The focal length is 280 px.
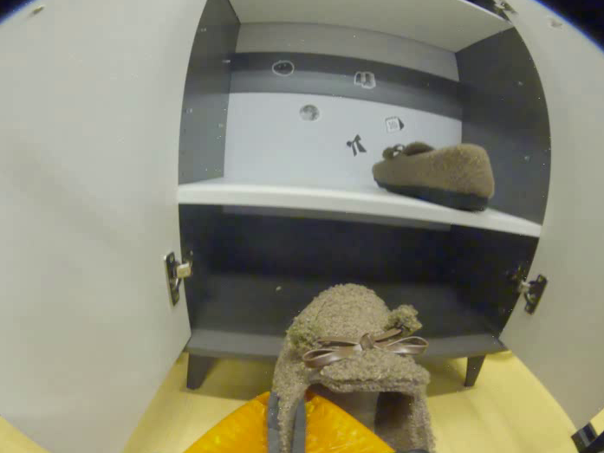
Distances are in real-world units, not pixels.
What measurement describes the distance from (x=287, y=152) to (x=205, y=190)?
0.278m

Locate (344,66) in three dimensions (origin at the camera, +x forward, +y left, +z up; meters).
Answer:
(0.452, -0.089, 0.357)

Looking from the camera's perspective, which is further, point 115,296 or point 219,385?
point 219,385

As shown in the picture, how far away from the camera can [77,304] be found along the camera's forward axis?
0.121 metres

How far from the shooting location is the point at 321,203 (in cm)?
25.3

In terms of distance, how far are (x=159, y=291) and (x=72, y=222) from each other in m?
0.135

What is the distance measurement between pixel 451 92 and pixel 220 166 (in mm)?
503

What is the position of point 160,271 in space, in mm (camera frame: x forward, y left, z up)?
(235, 134, -46)

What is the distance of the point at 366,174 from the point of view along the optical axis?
1.652ft

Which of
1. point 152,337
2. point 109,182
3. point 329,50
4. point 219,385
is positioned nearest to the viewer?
point 109,182

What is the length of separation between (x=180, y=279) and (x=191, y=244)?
53 millimetres

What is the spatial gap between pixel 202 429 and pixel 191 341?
0.141 meters

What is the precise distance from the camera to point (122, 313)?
170 millimetres

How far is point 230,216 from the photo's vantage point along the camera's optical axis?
0.515m

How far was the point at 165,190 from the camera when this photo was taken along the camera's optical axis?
239 millimetres

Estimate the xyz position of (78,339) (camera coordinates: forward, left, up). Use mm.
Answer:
(116, 138, -76)

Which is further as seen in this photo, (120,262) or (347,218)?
(347,218)

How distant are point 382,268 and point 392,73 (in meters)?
0.452

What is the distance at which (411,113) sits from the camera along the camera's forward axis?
47.3 cm

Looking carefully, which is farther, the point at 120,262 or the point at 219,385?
the point at 219,385

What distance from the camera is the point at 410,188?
0.322 meters

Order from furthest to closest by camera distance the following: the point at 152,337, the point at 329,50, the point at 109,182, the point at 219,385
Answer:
the point at 329,50, the point at 219,385, the point at 152,337, the point at 109,182

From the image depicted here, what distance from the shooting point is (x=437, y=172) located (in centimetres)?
28.2
